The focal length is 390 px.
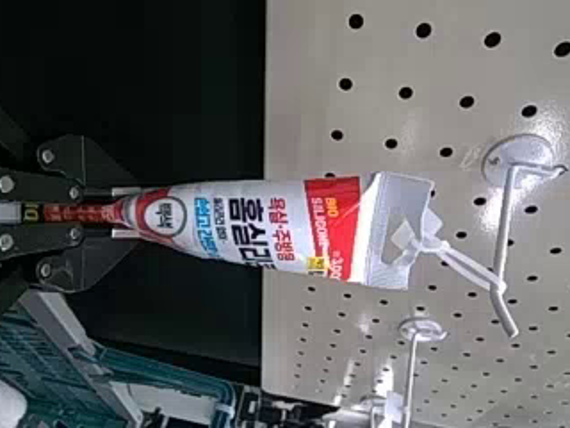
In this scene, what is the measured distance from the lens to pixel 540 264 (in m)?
0.24

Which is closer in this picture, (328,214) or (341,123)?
(328,214)

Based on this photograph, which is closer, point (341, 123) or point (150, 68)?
point (341, 123)

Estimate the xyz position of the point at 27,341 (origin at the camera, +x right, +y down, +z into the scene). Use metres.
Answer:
(-0.192, 0.095, 0.290)

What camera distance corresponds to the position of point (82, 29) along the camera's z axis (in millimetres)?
217

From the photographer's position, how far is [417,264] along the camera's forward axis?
0.869ft

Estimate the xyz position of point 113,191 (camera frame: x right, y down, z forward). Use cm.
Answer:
(-5.9, -0.8, 13.3)

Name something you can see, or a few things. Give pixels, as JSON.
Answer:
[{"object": "white tie", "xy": [462, 263]}, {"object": "hook", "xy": [506, 229]}]

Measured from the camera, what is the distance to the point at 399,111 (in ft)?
0.62

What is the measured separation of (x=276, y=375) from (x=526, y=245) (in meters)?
0.31

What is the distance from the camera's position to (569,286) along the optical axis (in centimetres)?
25.1

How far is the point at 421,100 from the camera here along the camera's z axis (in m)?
0.18

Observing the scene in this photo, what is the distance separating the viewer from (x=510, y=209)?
181 mm

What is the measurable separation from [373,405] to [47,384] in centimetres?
33.9

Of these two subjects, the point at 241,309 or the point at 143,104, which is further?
the point at 241,309

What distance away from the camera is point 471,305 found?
11.27 inches

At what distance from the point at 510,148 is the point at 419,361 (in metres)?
0.24

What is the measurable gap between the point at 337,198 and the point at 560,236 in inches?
8.18
